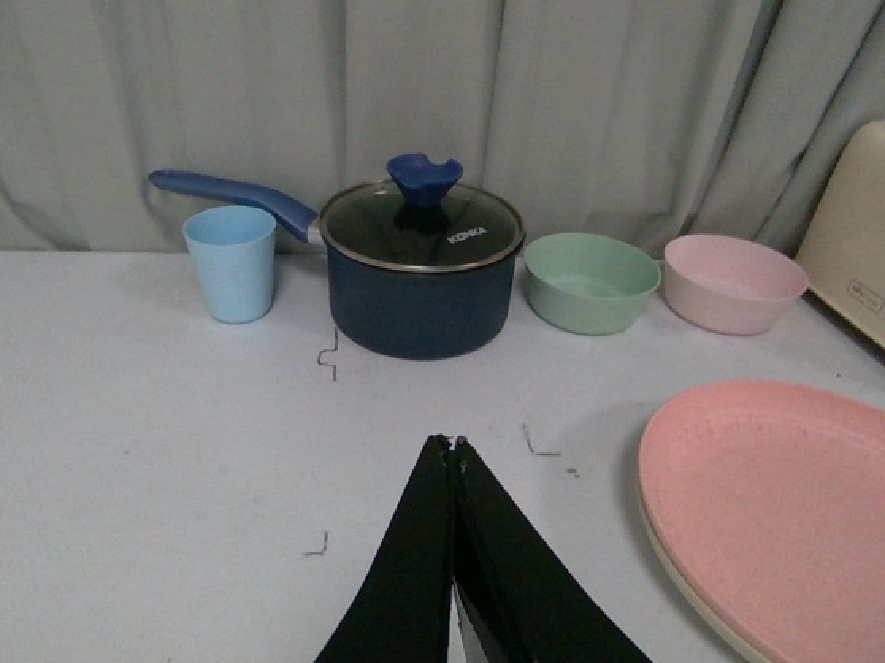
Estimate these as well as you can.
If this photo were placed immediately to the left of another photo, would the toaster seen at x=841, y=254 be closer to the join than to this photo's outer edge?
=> Yes.
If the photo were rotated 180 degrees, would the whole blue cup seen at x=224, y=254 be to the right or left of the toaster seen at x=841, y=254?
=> Right.
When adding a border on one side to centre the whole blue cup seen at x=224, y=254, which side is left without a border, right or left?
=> Right.
